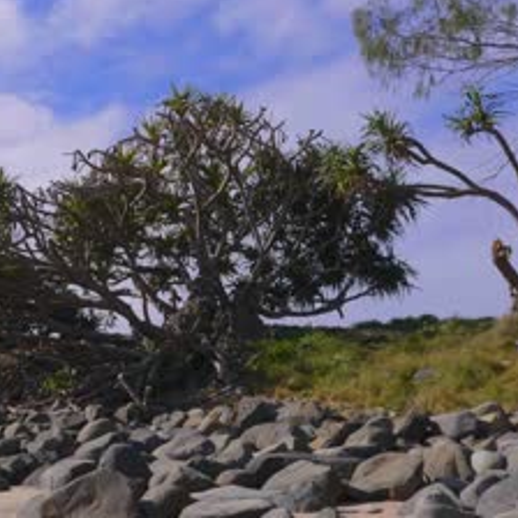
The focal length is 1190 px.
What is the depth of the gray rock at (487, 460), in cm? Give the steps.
Edge pixels: (470, 462), (505, 462)
Physical size ~ 20.1 cm
Apparent size = 505 - 470 = 35 px
Distance = focal length * physical size / apparent size = 1190 * 20.1 / 35 = 683.4 cm
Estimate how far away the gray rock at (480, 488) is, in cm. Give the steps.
Edge pixels: (464, 505), (502, 470)
Physical size ~ 26.9 cm
Apparent size = sqrt((502 - 464)**2 + (505 - 470)**2) = 52 px
Distance = focal length * physical size / apparent size = 1190 * 26.9 / 52 = 615.6 cm
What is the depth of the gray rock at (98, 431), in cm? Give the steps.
Edge pixels: (76, 440), (116, 423)
Physical size ~ 38.5 cm
Apparent size = sqrt((116 - 76)**2 + (440 - 423)**2) = 43 px
Distance = focal length * physical size / apparent size = 1190 * 38.5 / 43 = 1065.5 cm
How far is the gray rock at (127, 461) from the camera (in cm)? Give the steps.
Edge pixels: (100, 456), (151, 474)
Physical size ~ 36.2 cm
Apparent size = sqrt((151 - 100)**2 + (474 - 456)**2) = 54 px
Distance = focal length * physical size / apparent size = 1190 * 36.2 / 54 = 797.7 cm
